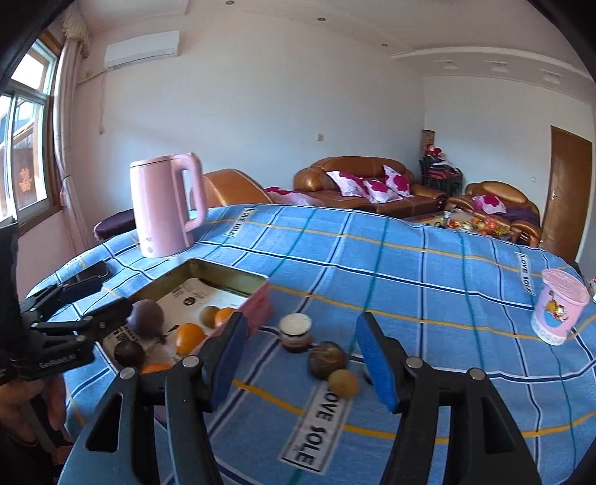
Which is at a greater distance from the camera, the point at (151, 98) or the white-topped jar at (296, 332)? The point at (151, 98).
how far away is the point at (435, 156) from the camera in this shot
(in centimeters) 317.6 centimeters.
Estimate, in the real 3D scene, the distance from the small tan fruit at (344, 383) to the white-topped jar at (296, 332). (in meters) 0.071 meters.
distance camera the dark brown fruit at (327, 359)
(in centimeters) 19.5 centimeters.
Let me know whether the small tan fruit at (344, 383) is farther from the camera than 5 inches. Yes.
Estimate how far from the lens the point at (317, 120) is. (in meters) 2.499 meters.
